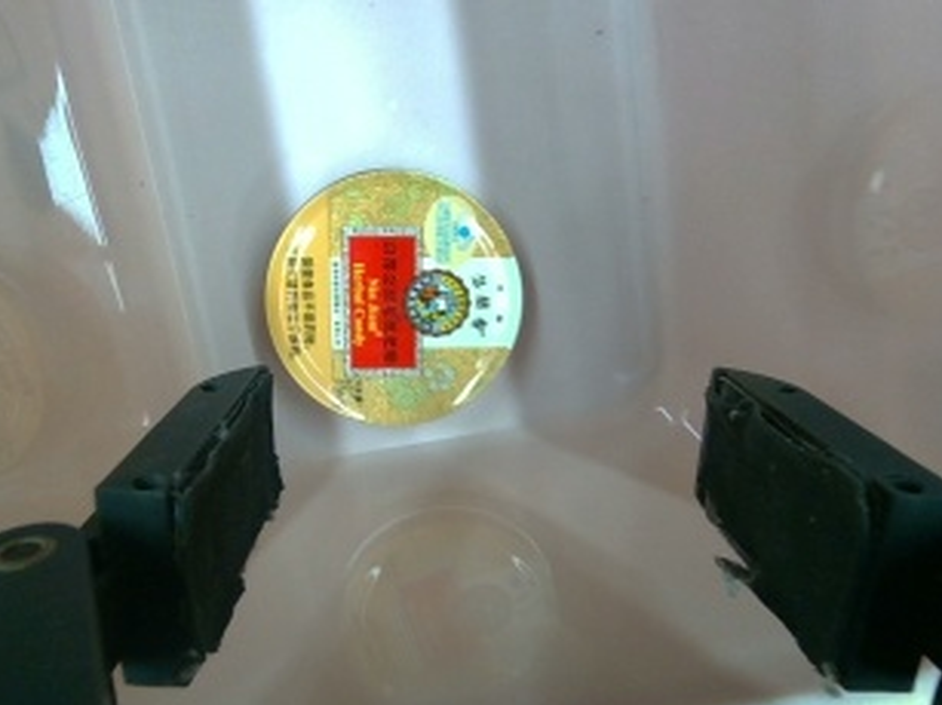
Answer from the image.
<question>Width across the round gold tin @ (x=394, y=292), please.</question>
<answer>Maybe 0.067 m.</answer>
<question>Tell me the distance from the camera to the round gold tin @ (x=394, y=292).</question>
<answer>I'd estimate 0.178 m.</answer>
